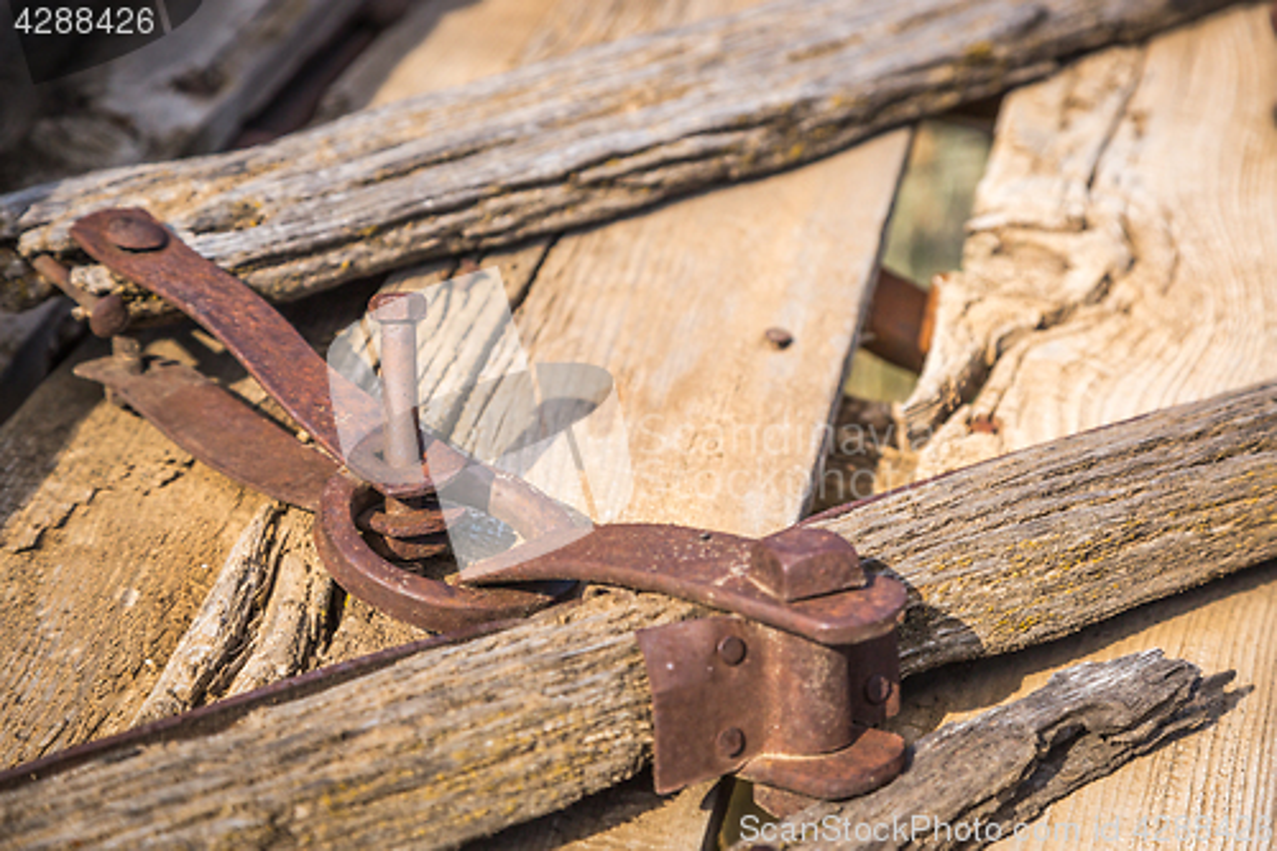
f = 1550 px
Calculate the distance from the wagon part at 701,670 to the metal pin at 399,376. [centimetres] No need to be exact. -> around 16 centimetres
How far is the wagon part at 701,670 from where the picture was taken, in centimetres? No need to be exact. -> around 54 centimetres
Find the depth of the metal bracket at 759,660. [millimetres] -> around 547 millimetres
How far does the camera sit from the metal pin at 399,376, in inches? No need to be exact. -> around 23 inches
